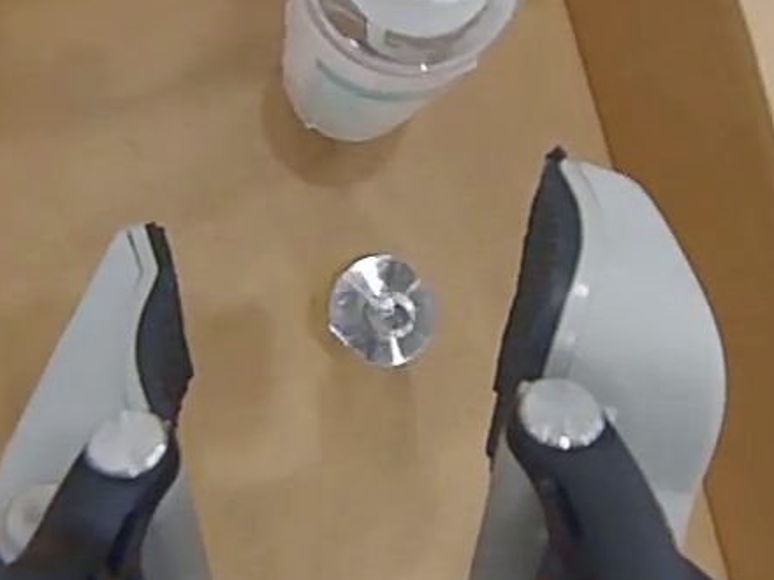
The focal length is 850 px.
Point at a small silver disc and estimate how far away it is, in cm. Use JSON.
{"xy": [382, 304], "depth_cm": 23.2}
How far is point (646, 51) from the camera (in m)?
0.22
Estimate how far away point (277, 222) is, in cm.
23.3
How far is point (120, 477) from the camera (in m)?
0.09
